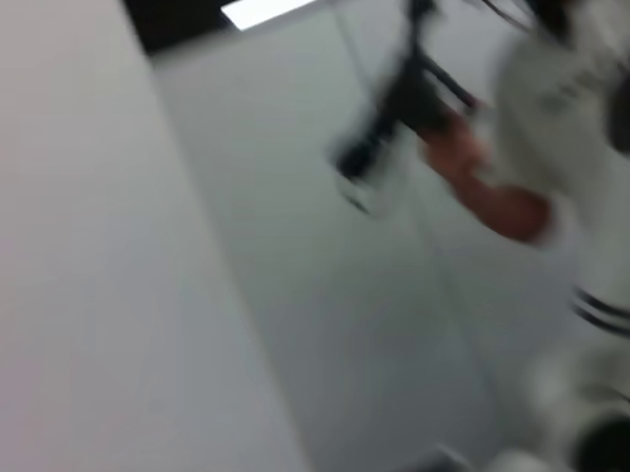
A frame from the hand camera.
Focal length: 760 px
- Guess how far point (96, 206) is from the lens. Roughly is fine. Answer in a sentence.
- Its depth is about 0.87 metres.
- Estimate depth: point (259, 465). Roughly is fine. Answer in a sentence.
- It's roughly 0.87 metres from the lens.
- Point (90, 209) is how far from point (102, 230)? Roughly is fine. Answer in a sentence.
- My estimate is 0.03 metres.
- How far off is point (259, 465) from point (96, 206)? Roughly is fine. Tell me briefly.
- About 0.35 metres, straight-line.
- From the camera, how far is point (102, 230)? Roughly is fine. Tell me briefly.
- Close to 0.87 metres.
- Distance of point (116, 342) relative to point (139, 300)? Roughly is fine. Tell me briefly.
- approx 0.05 metres
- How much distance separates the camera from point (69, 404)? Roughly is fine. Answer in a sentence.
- That's 0.83 metres.
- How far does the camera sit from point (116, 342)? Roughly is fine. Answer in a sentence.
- Its depth is about 0.85 metres.
